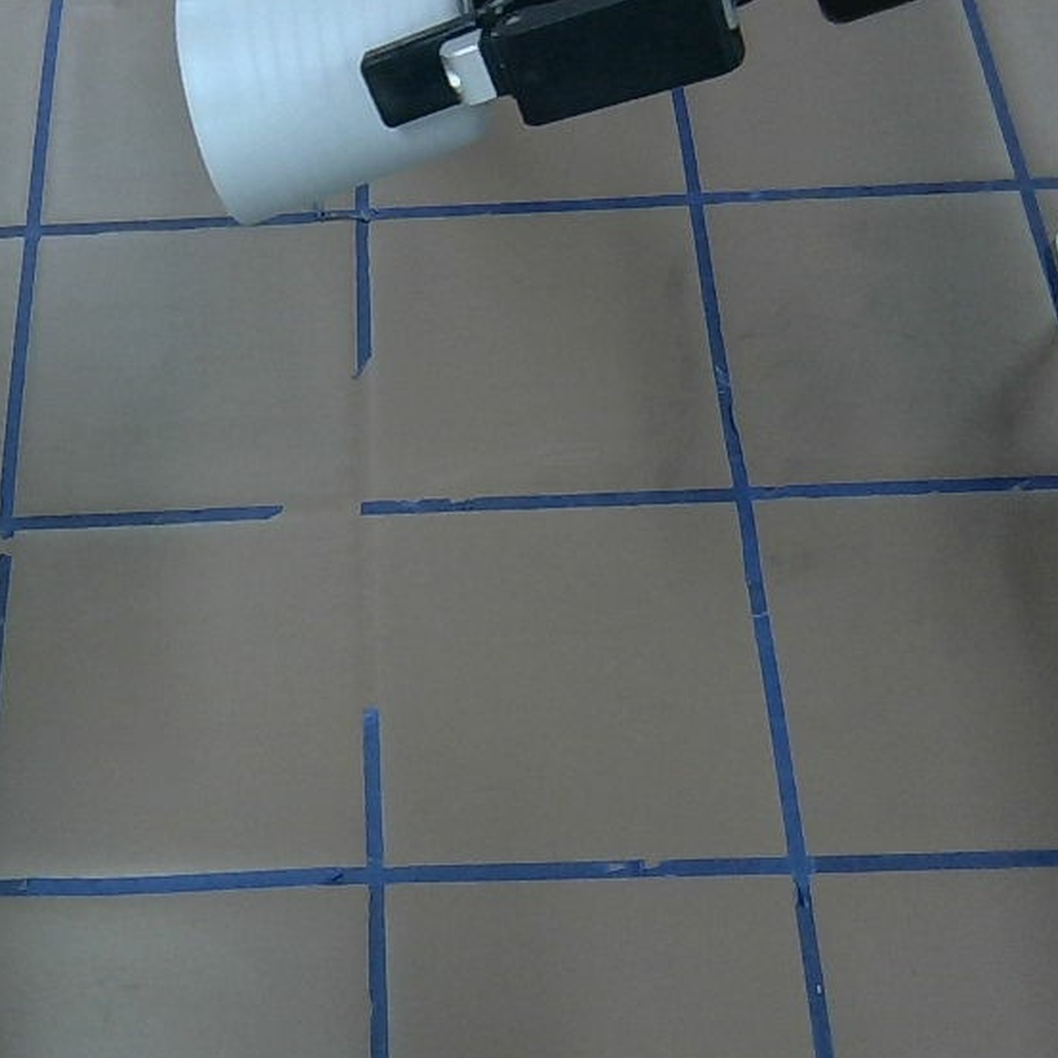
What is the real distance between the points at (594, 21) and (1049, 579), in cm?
65.2
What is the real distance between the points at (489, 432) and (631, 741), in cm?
23.0
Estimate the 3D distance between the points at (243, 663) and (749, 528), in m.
0.338
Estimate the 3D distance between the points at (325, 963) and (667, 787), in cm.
22.8
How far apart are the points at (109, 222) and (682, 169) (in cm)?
42.6
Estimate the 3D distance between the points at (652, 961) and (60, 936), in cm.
34.1
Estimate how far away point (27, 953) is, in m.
0.777
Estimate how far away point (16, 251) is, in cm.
98.6
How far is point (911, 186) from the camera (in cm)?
96.4
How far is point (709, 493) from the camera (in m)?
0.874
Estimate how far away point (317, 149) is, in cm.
40.6
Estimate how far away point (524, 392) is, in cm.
91.3
